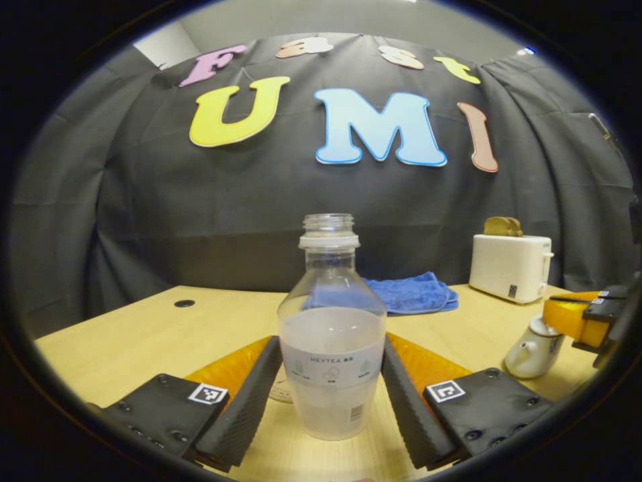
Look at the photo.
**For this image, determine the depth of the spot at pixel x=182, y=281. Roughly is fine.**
around 584 mm

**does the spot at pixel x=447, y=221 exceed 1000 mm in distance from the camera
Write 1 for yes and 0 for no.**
0

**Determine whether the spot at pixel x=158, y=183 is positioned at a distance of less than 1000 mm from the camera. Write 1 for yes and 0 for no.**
1

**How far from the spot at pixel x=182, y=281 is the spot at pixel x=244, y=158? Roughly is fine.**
around 479 mm

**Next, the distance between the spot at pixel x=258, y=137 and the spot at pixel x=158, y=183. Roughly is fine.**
around 389 mm

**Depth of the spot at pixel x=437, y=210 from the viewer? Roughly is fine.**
around 522 mm

